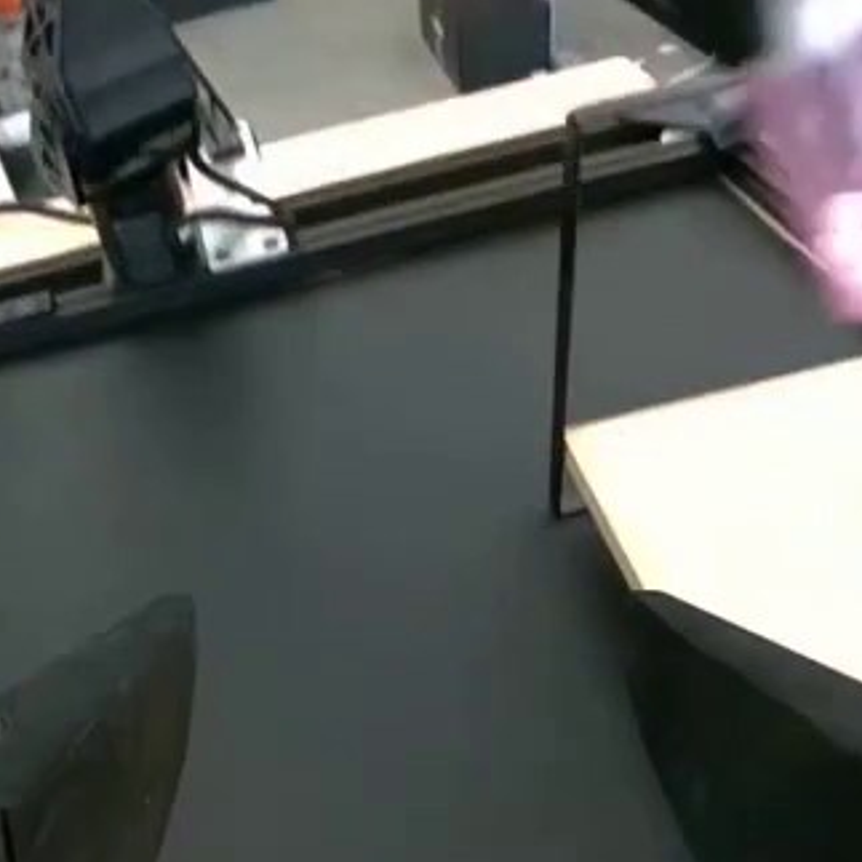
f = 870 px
best vertical move in the frame to get closer to the pink bottle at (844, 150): up
Sideways direction for the pink bottle to reach alignment with the gripper, in image terms: left.
